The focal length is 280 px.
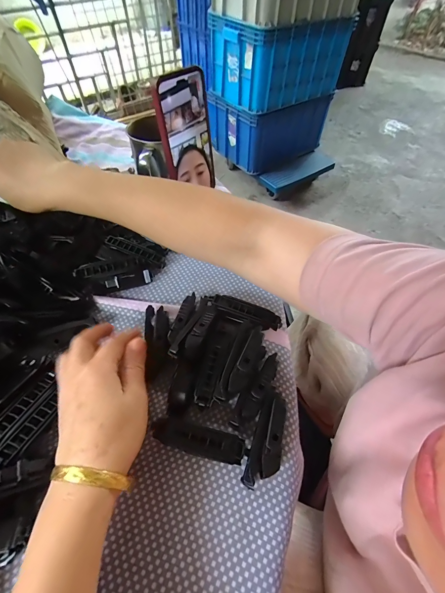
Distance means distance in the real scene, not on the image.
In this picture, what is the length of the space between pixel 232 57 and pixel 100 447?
5.656ft

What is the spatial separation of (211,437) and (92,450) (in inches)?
3.60

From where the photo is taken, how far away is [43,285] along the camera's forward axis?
0.31 m

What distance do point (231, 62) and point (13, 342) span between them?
1.65 meters

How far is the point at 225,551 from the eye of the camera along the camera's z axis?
0.20 m

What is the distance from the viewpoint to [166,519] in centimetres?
21.3

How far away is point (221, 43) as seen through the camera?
4.468ft

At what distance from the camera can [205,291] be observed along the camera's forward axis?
13.29 inches

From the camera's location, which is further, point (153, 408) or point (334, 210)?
point (334, 210)

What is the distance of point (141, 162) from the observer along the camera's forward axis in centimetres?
37.3

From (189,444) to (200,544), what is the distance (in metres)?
0.07

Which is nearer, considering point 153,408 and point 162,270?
point 153,408

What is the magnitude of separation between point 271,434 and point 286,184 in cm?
172.3

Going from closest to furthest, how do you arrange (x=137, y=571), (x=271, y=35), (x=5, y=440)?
(x=137, y=571), (x=5, y=440), (x=271, y=35)

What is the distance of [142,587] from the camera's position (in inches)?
7.56

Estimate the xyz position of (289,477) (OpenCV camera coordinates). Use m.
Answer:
(0.056, 0.149, 0.231)

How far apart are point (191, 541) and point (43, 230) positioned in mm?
348

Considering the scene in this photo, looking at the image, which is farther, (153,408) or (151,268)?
(151,268)

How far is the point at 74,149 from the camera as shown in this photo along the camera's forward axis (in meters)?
0.52

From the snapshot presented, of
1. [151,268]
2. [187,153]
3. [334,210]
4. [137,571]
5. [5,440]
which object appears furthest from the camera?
[334,210]

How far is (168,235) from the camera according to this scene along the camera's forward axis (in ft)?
0.94

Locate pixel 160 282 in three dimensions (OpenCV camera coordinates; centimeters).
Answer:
(-7.6, -1.7, 34.3)

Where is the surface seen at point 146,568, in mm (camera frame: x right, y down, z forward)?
(-54, 192, 197)
